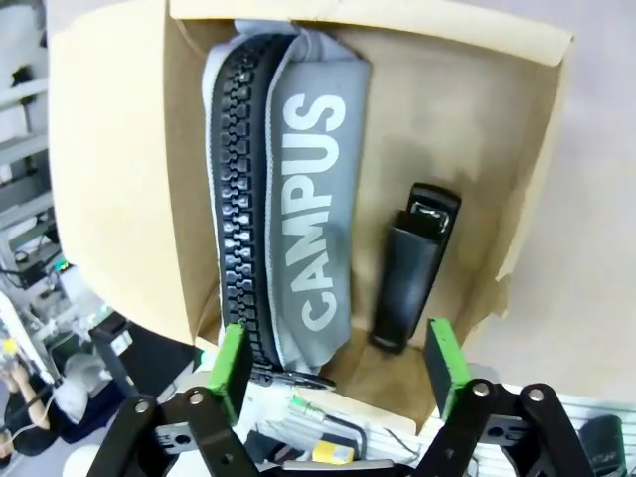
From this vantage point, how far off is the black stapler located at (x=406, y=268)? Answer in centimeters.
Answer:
21 cm.
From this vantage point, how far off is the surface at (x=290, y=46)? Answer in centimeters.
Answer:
16 cm.
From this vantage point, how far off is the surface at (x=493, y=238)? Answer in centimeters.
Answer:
22 cm.
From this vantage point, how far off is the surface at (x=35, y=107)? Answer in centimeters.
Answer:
172 cm.
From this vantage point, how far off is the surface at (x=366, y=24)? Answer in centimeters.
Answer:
12 cm.
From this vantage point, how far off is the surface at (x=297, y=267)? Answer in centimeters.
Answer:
22 cm.
